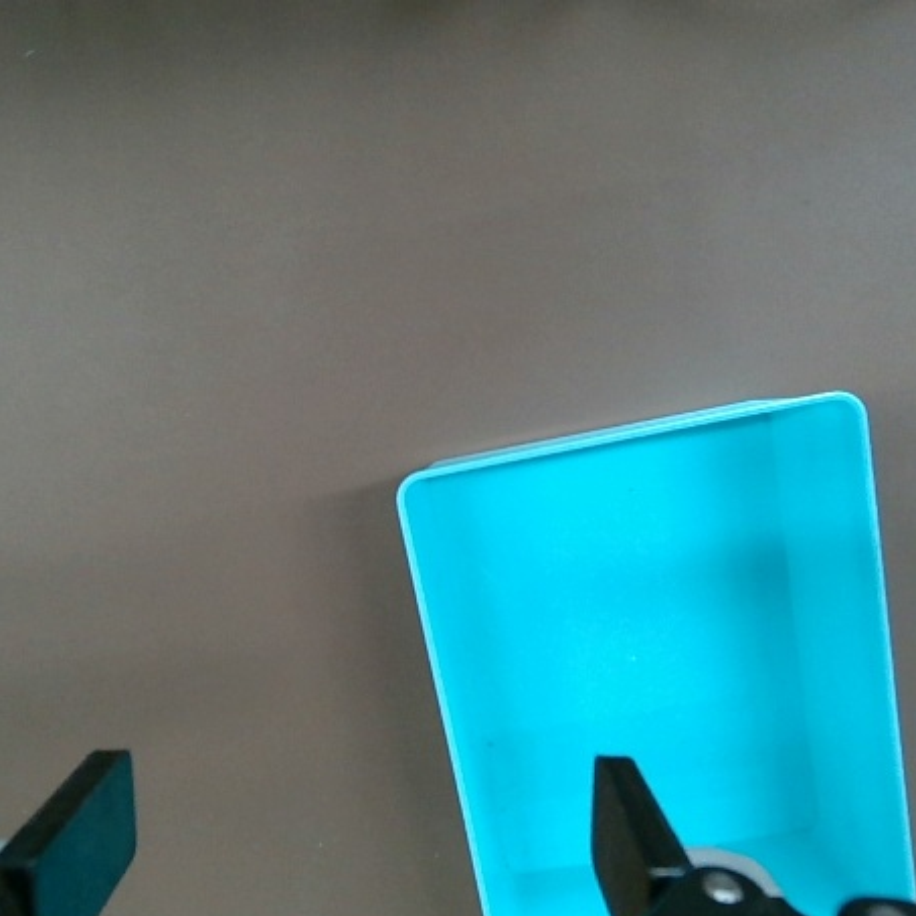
Prompt: Estimate the left/right move needed to align the gripper with the turquoise bin at [656, 591]. (Unit: centimeters) Use a full sentence.
Response: In the left-right direction, the turquoise bin at [656, 591] is displaced from the claw by 16.8cm right.

Prompt: Would a 25cm advance of the TCP along its approach vector fall short of the turquoise bin at [656, 591]? Reply YES or NO.
Response: YES.

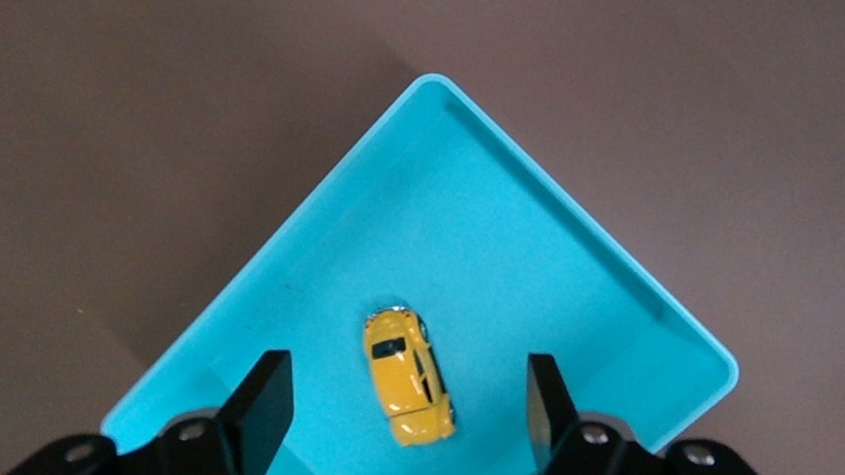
Prompt: Estimate the left/right move needed to align the gripper with the yellow beetle car at [412, 393]. (Unit: centimeters) Use a full sentence.
Response: In the left-right direction, the yellow beetle car at [412, 393] is displaced from the claw by 1.3cm left.

Prompt: Would a 10cm advance of the TCP along its approach vector fall short of the turquoise bin at [437, 220]? Reply YES or NO.
Response: YES.

